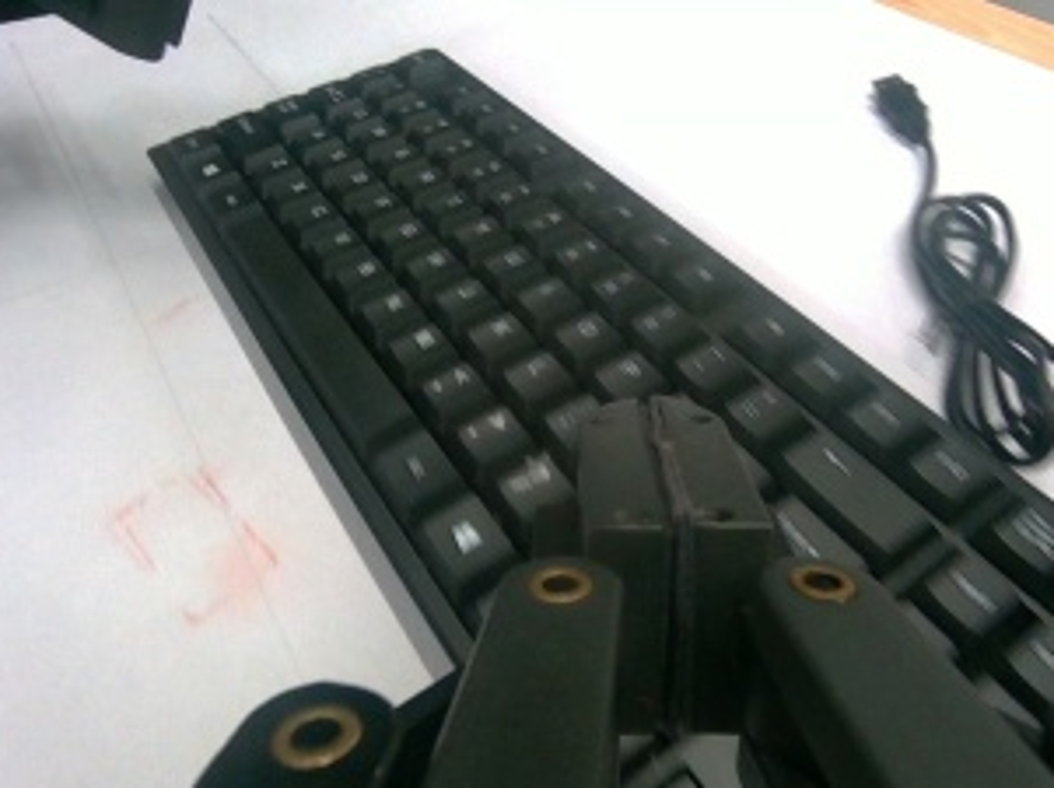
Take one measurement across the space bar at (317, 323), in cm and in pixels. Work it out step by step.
Real size ≈ 1.6 cm
Edge pixels: (288, 344), (337, 311)
Apparent size = √((337 - 288)² + (344 - 311)²) = 59 px
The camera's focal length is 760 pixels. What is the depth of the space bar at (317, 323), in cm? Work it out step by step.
Distance from the camera = focal length · real size / apparent size = 760 · 1.6 / 59 = 20.6 cm
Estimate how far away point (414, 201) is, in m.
0.25
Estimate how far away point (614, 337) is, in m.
0.20
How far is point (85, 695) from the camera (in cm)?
16.4
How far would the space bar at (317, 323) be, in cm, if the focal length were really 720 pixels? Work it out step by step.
Distance from the camera = focal length · real size / apparent size = 720 · 1.6 / 59 = 19.5 cm
